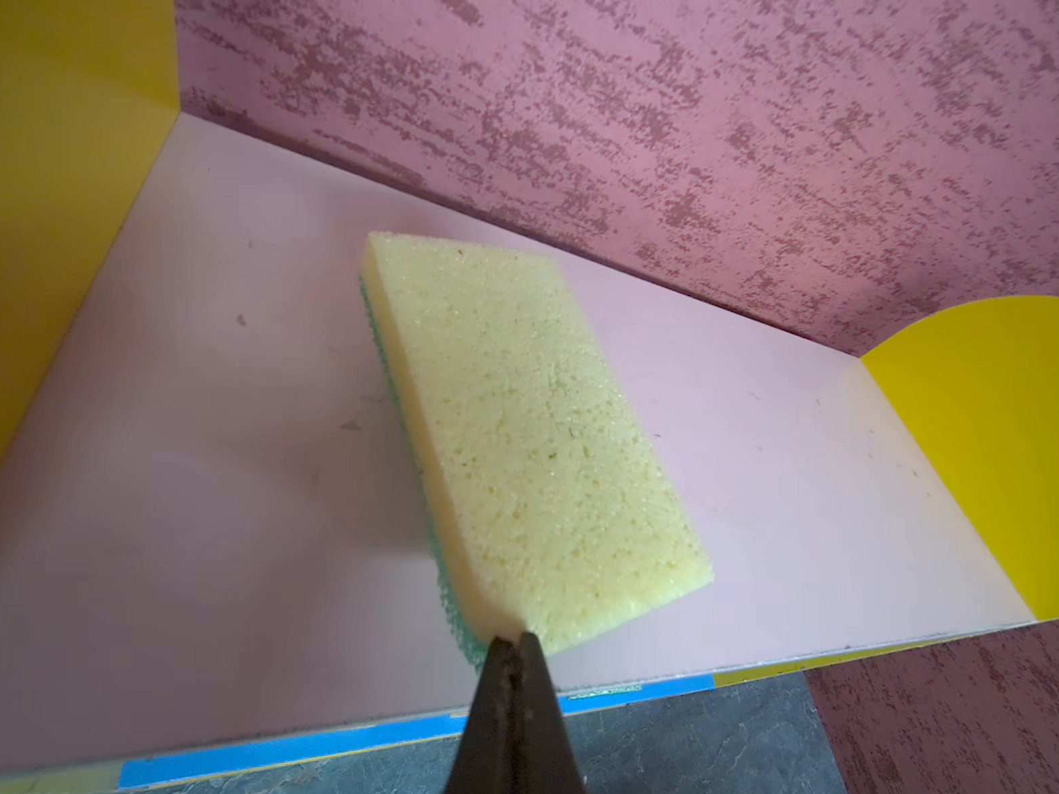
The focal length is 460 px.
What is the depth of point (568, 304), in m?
0.16
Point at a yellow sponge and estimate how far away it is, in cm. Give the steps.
Pixel: (522, 434)
Edge pixels: (418, 236), (599, 635)
Apparent span = √((599 − 418)² + (635 − 236)²) = 438 px
Real span ≈ 11.7 cm
Distance from the camera = focal length × real span ÷ apparent span = 460 × 11.7 ÷ 438 = 12.3 cm
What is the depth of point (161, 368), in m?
0.12
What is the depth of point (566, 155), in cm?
27.9
